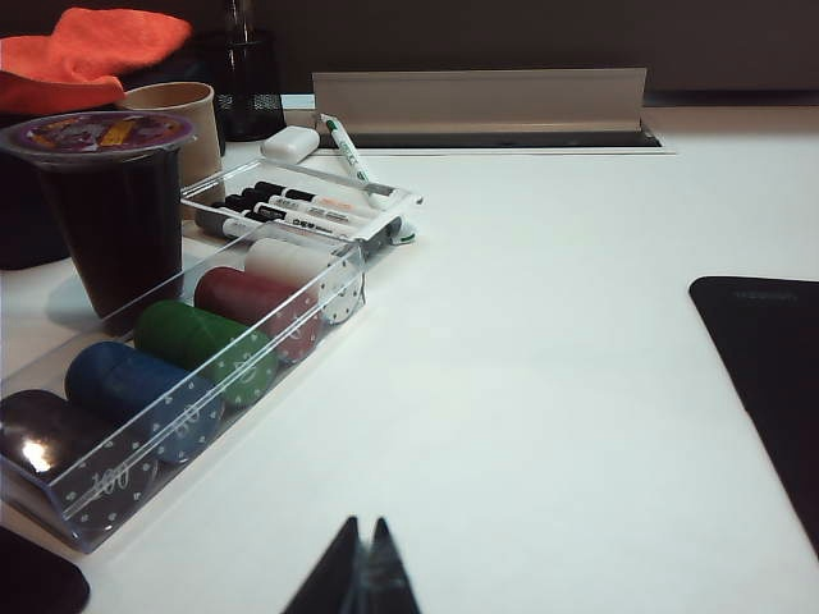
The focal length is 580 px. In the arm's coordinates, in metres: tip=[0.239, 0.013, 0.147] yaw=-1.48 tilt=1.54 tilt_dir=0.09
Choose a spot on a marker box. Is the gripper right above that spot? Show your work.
Marker box: pixel (301, 211)
Spot straight below the gripper: below the picture
Gap right in the picture ≈ -0.089 m
Gap up in the picture ≈ 0.355 m
Picture right, in the arm's axes = (cos(yaw), sin(yaw)) = (cos(-1.48), sin(-1.48)) = (0.091, -0.996)
Picture up, in the arm's axes = (-sin(yaw), cos(yaw)) = (0.996, 0.091)
Move = gap right · picture right + gap up · picture up = -0.089 · (0.091, -0.996) + 0.355 · (0.996, 0.091) = (0.345, 0.121) m
Target = tip + move = (0.239, 0.013) + (0.345, 0.121) = (0.584, 0.134) m
Length of the move = √(0.345² + 0.121²) = 0.366 m
Lined up (within 0.02 m)? 0.366 ≥ 0.02, so no
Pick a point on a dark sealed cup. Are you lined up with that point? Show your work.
Dark sealed cup: pixel (109, 206)
Spot straight below the gripper: below the picture
Gap right in the picture ≈ -0.152 m
Gap up in the picture ≈ 0.219 m
Picture right, in the arm's axes = (cos(yaw), sin(yaw)) = (cos(-1.48), sin(-1.48)) = (0.091, -0.996)
Picture up, in the arm's axes = (-sin(yaw), cos(yaw)) = (0.996, 0.091)
Move = gap right · picture right + gap up · picture up = -0.152 · (0.091, -0.996) + 0.219 · (0.996, 0.091) = (0.204, 0.171) m
Target = tip + move = (0.239, 0.013) + (0.204, 0.171) = (0.443, 0.184) m
Length of the move = √(0.204² + 0.171²) = 0.266 m
Lined up (within 0.02 m)? 0.266 ≥ 0.02, so no
